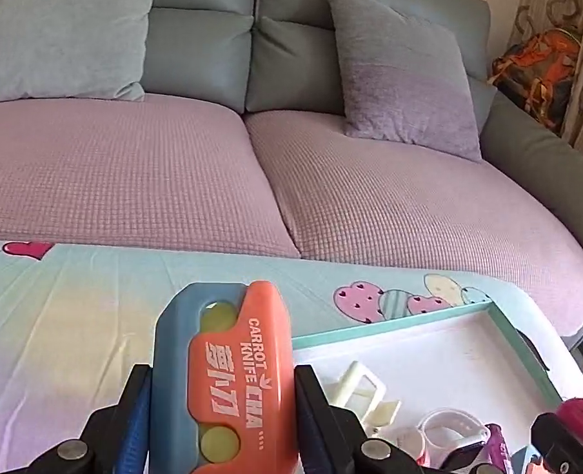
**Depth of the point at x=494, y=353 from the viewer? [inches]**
14.6 inches

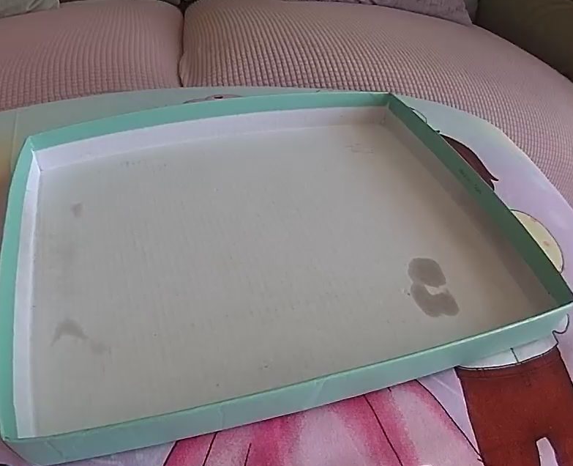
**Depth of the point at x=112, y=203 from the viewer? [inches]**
10.8 inches

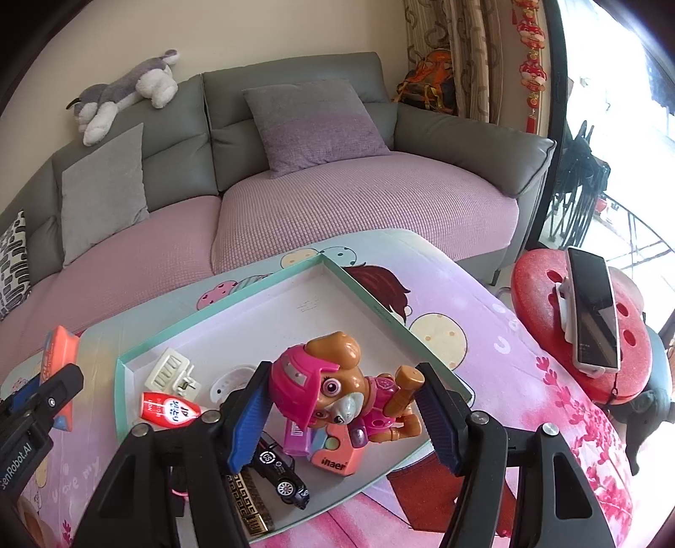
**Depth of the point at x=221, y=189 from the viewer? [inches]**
31.7 inches

